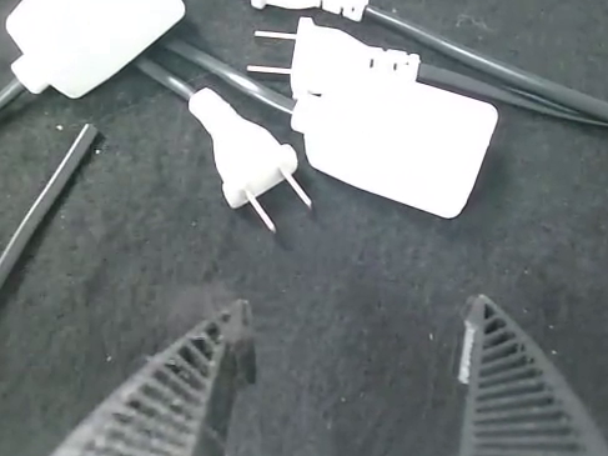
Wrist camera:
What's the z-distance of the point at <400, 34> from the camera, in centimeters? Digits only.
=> 18.9
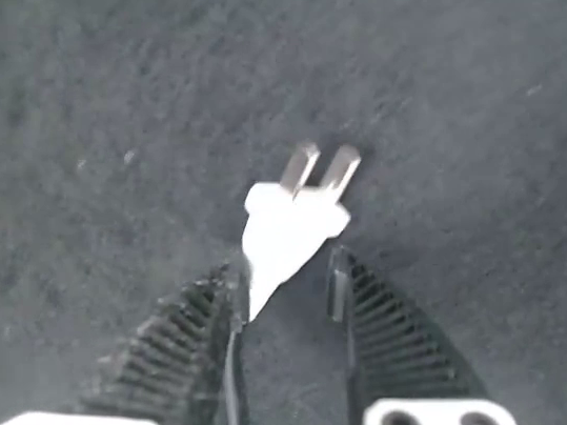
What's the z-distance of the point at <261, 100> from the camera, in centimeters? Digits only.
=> 11.5
